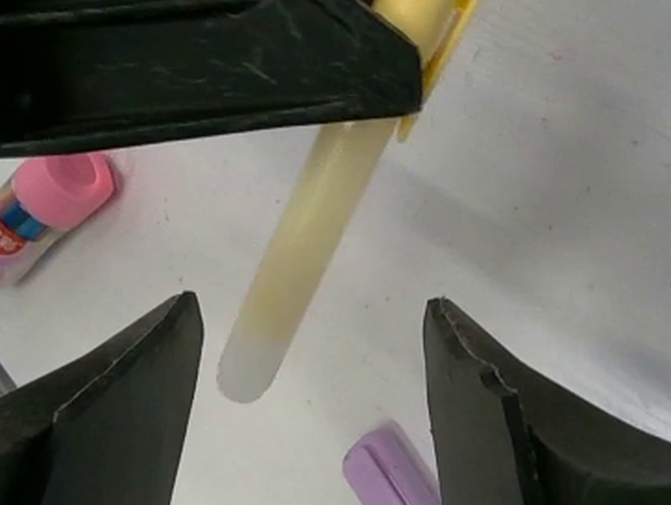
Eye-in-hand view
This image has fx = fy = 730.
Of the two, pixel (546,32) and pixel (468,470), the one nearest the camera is pixel (468,470).
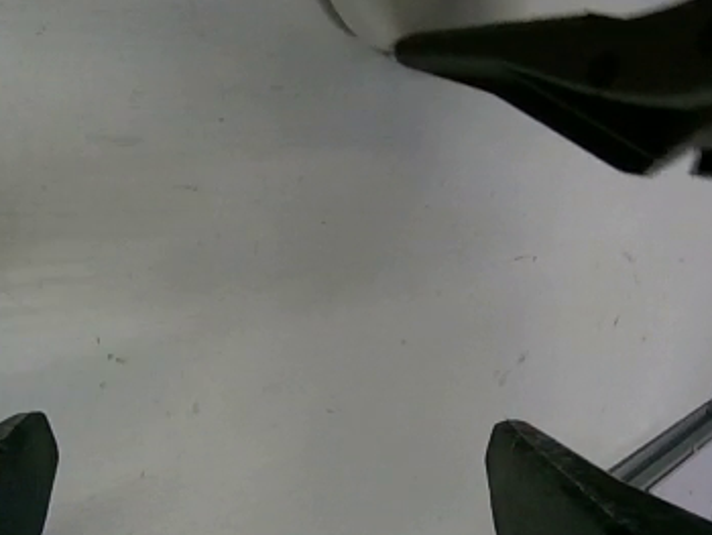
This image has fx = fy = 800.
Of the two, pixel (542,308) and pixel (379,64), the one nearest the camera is pixel (379,64).
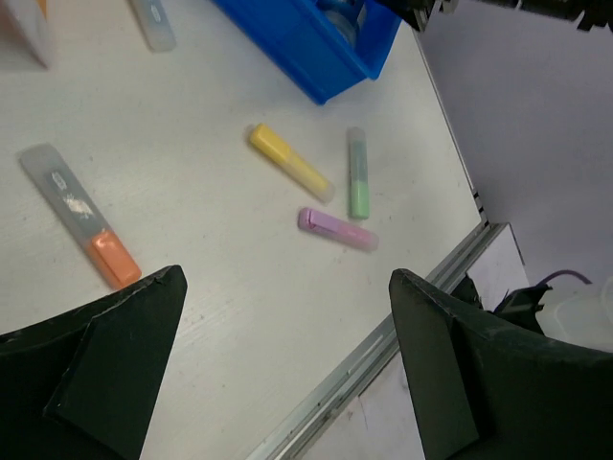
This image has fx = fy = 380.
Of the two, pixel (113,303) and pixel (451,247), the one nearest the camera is pixel (113,303).
